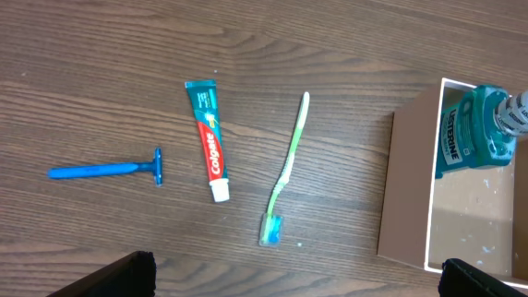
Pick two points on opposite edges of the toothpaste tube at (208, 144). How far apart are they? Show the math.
Physical size ≈ 14.4 cm
Edges: (200, 81), (216, 202)
Apparent size = sqrt((216 - 200)^2 + (202 - 81)^2) = 122 px
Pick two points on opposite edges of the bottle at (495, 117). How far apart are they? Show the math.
Physical size ≈ 7.2 cm
Edges: (489, 85), (504, 165)
Apparent size = sqrt((504 - 489)^2 + (165 - 85)^2) = 81 px
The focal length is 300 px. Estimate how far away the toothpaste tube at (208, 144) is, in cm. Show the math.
Depth = focal length * physical size / apparent size = 300 * 14.4 / 122 = 35.4 cm
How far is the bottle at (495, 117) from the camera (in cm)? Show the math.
Depth = focal length * physical size / apparent size = 300 * 7.2 / 81 = 26.7 cm
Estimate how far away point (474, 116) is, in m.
0.266
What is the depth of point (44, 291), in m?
0.298
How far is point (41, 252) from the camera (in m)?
0.303
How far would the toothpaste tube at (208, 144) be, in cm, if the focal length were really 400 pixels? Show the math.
Depth = focal length * physical size / apparent size = 400 * 14.4 / 122 = 47.2 cm
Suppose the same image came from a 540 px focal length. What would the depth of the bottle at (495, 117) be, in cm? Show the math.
Depth = focal length * physical size / apparent size = 540 * 7.2 / 81 = 48.0 cm
